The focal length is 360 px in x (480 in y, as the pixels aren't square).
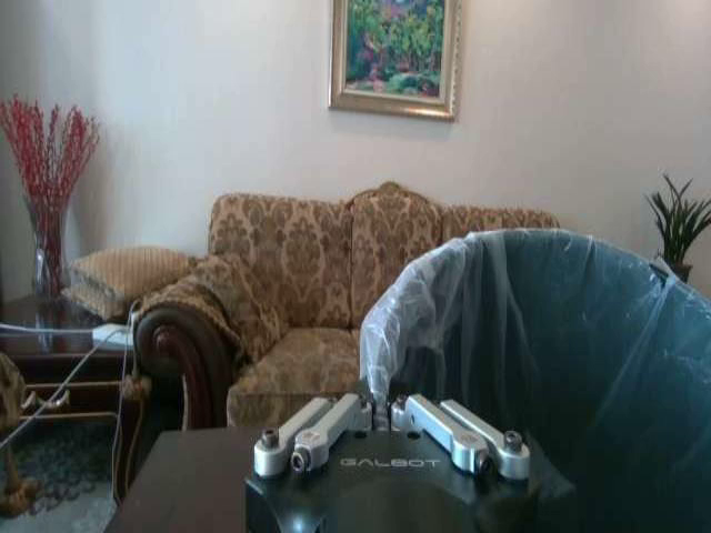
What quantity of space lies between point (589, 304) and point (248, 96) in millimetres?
2166

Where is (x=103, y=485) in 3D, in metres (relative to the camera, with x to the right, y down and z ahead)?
(-1.052, 0.682, 1.484)

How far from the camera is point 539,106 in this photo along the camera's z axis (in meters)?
2.435

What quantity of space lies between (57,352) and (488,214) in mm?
2128

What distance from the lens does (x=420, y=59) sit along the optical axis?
2268mm

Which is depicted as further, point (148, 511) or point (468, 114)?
point (468, 114)

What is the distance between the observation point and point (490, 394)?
31.2 centimetres

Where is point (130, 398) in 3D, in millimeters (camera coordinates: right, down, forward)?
(-835, 362, 1318)

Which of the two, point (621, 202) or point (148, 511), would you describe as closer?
point (148, 511)

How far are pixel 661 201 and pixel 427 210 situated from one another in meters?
1.705

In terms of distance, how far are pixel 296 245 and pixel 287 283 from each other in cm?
15.9

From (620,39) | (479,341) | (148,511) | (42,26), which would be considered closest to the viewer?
(479,341)

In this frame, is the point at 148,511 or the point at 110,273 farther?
the point at 110,273

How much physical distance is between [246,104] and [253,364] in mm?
1253

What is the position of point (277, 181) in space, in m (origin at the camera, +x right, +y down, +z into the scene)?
(-0.495, -0.390, 2.206)

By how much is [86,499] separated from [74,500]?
1.64 inches

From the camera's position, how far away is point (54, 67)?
1962 mm

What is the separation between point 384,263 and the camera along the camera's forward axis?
2023mm

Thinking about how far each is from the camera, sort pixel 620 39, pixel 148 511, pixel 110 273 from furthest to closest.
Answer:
pixel 620 39 > pixel 110 273 > pixel 148 511

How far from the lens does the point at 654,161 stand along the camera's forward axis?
102.61 inches

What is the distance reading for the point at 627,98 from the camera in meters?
2.525

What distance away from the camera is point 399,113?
2.294m

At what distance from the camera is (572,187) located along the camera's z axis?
2525 mm
